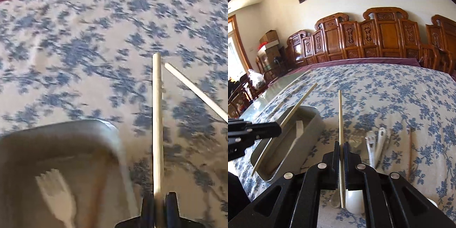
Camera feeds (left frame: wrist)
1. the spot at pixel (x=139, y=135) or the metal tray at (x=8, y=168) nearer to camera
The metal tray at (x=8, y=168) is in front.
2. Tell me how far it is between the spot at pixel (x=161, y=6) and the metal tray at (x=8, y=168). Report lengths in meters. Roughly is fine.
The distance is about 0.42 meters.
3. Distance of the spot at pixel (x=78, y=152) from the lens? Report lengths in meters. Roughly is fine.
Roughly 0.27 meters.
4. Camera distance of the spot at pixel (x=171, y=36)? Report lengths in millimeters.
Its depth is about 418 millimeters.
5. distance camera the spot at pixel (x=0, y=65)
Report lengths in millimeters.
399 millimeters.
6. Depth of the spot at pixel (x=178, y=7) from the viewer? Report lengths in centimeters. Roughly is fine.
I'd say 49 centimeters.
